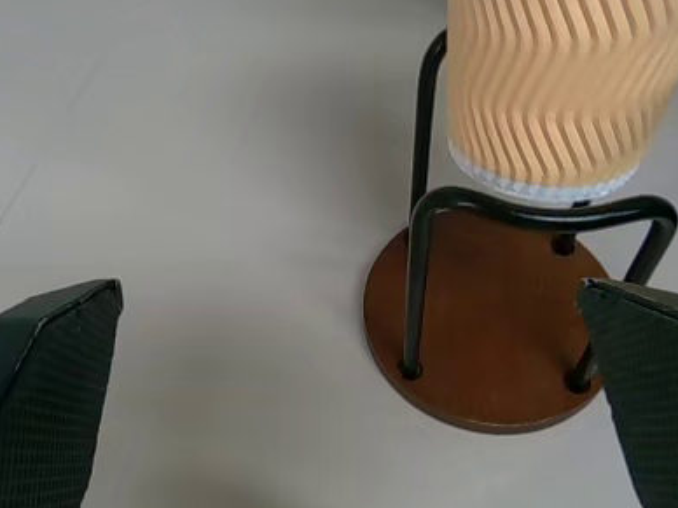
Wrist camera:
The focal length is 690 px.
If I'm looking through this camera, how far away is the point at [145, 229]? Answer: Close to 32.6 centimeters.
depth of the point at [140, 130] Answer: I'd estimate 36.4 centimeters.
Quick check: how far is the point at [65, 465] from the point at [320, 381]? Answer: About 20.6 centimeters, straight-line.
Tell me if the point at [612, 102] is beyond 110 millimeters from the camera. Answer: Yes.
